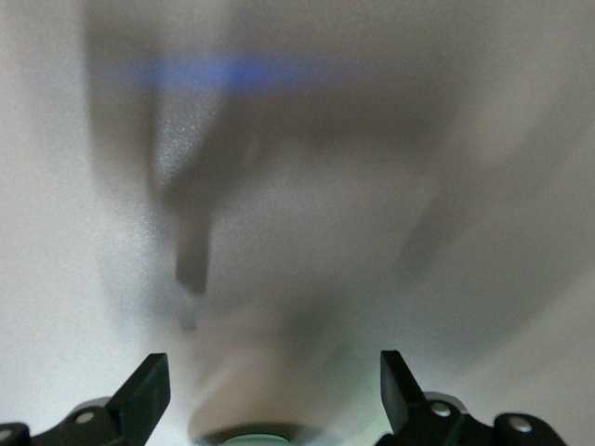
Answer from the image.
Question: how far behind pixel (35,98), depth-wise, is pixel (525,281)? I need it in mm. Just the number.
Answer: 72

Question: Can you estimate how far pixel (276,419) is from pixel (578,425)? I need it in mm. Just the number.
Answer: 258

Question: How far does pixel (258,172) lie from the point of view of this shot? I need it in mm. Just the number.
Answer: 122

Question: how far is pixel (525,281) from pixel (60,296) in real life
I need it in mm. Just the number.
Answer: 213

